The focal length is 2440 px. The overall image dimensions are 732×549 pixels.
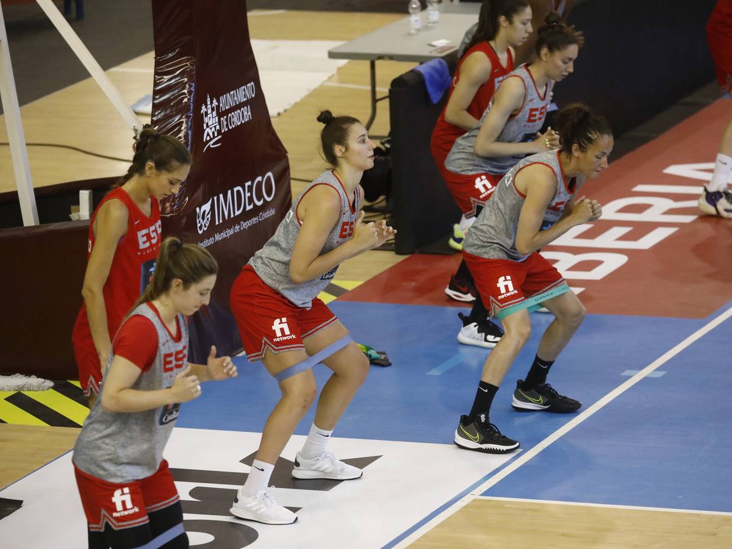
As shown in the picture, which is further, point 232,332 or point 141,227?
point 232,332

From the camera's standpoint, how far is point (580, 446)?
36.0 feet

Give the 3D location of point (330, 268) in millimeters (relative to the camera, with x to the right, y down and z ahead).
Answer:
(-136, -22, 9429)

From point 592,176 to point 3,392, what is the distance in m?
3.72

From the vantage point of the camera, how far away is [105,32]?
33.1 meters

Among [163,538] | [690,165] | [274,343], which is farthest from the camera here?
[690,165]

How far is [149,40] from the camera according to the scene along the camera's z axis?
108 feet

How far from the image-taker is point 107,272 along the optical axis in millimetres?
9448

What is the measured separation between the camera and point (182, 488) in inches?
407

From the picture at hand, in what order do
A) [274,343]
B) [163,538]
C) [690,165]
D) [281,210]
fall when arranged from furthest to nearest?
[690,165], [281,210], [274,343], [163,538]

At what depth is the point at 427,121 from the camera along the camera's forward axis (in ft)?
54.9

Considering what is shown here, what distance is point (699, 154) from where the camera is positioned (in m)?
21.0

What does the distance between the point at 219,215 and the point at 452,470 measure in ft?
9.95

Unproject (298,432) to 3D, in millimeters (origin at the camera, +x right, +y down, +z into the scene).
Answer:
(-318, 748, 11506)

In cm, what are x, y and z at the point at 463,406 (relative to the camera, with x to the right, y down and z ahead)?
(48, 65, 1195)

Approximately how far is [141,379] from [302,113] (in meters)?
17.4

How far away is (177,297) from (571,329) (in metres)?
4.21

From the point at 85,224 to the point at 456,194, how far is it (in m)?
2.73

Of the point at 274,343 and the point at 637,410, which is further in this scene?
the point at 637,410

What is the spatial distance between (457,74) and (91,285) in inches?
212

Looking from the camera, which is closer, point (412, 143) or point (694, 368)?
point (694, 368)

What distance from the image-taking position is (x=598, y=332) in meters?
13.8

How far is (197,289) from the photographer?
24.2ft
